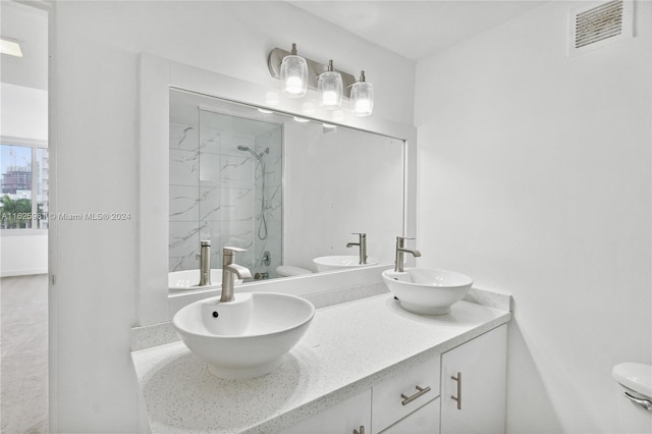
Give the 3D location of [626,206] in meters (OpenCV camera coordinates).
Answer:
(1.22, -0.04, 1.24)

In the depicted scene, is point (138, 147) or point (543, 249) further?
point (543, 249)

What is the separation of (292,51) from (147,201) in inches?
35.1

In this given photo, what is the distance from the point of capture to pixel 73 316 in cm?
102

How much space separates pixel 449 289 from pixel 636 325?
703mm

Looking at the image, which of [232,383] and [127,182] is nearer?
[232,383]

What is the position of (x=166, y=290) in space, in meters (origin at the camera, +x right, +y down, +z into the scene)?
(-0.60, 0.28, 1.15)

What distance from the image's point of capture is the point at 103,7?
1.05 meters

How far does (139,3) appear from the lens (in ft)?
3.66

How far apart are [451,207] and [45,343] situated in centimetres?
381

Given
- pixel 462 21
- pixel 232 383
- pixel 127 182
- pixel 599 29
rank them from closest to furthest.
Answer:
pixel 232 383
pixel 127 182
pixel 599 29
pixel 462 21

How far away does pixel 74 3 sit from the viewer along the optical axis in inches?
40.0

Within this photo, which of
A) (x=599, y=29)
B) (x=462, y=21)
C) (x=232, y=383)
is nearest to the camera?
(x=232, y=383)

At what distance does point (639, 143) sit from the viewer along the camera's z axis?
121cm

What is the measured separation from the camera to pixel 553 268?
1.44m

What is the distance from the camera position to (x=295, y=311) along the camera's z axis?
1.11 m

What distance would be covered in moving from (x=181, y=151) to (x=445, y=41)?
1.61m

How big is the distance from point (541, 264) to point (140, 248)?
69.5 inches

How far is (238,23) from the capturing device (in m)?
1.33

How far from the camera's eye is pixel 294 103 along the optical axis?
1.50 m

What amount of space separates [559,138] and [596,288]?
691mm

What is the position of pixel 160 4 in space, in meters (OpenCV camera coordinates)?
(-0.63, -0.81, 1.16)

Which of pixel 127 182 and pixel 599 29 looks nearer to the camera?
pixel 127 182
